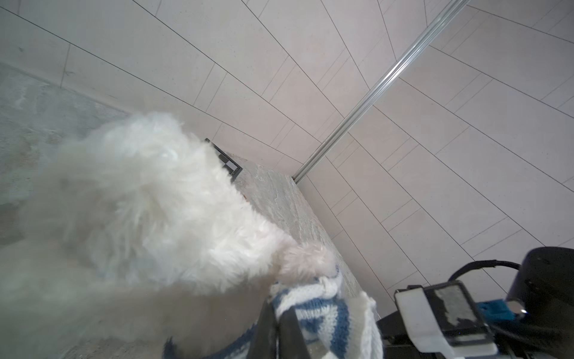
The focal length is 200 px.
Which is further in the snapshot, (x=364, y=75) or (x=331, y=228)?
(x=331, y=228)

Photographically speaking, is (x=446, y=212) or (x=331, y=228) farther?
(x=331, y=228)

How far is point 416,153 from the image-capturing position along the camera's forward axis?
69.7 centimetres

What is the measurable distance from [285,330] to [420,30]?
98.1cm

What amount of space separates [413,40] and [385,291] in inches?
32.98

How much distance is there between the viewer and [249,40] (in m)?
0.497

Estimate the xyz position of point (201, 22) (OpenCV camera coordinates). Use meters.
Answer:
(-0.163, -0.341, 0.433)

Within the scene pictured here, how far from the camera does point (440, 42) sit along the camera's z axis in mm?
694

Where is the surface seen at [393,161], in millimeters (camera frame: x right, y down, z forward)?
(431, -100, 736)

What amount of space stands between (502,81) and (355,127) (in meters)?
0.420

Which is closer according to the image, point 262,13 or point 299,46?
point 262,13

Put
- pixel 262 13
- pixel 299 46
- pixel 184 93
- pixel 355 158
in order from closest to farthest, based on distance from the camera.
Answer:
1. pixel 262 13
2. pixel 184 93
3. pixel 299 46
4. pixel 355 158

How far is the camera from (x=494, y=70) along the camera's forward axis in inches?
23.65

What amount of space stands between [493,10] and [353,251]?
84.2cm

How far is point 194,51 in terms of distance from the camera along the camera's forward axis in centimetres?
46.4

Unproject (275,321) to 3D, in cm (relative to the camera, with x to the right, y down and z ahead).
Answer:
(-0.1, 4.5, 7.5)

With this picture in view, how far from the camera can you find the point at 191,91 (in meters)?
0.519

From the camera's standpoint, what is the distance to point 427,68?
708 mm

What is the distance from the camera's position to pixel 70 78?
0.400 m

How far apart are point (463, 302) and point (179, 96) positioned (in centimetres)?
61.2

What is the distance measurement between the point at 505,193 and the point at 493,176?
0.050 m

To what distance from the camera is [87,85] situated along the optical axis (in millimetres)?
418

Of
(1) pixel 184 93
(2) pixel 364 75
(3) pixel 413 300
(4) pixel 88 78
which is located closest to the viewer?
(3) pixel 413 300
